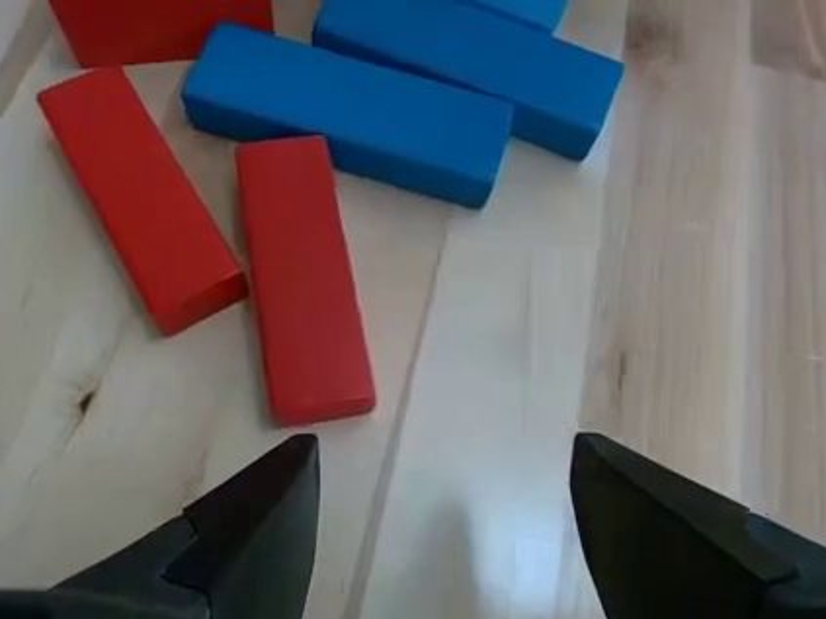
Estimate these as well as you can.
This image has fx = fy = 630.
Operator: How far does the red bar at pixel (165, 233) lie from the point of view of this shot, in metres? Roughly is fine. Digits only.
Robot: 0.16
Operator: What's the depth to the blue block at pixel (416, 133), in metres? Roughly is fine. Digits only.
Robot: 0.17
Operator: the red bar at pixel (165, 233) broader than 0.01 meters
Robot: yep
